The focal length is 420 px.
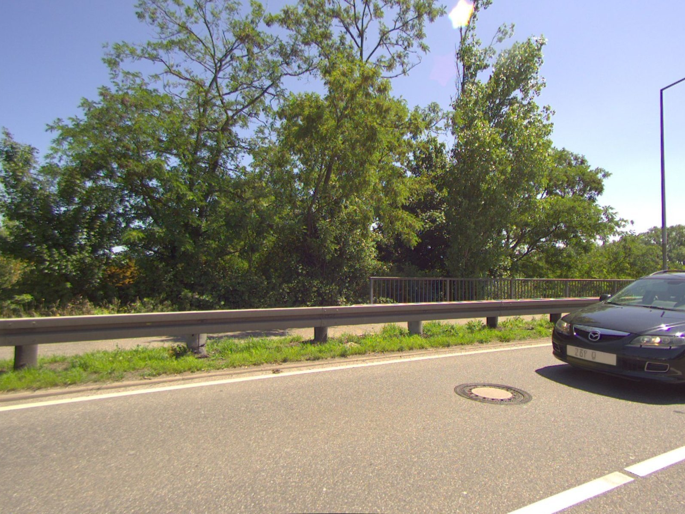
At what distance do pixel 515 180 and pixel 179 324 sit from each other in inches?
432

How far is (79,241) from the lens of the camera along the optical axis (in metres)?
8.85

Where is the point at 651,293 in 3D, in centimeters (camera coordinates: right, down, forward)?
(529, 60, 725)

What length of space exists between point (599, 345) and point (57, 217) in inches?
384

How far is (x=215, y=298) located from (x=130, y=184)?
12.0ft

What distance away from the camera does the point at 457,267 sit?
12.9m

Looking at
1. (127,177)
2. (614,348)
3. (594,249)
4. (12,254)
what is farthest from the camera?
(594,249)

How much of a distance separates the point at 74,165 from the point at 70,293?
2552mm

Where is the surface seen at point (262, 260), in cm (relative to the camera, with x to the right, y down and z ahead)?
(-230, 10, 1206)

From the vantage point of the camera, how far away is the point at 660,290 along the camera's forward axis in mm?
7193

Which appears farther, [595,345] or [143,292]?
[143,292]

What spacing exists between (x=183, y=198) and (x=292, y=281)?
3368 millimetres

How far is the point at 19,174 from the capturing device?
27.0ft

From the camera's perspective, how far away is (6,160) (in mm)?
8512

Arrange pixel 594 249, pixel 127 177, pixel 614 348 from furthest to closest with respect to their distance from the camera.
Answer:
pixel 594 249 → pixel 127 177 → pixel 614 348

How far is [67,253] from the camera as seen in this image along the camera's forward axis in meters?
8.57

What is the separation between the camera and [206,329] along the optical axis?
19.1 ft

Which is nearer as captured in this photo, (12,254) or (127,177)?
(12,254)

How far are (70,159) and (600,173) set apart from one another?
20.0 m

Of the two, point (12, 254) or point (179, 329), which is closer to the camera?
point (179, 329)

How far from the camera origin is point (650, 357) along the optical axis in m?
5.20

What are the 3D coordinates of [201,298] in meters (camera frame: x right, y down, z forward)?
(-3.21, 0.90, 9.54)

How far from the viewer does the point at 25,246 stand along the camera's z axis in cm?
862
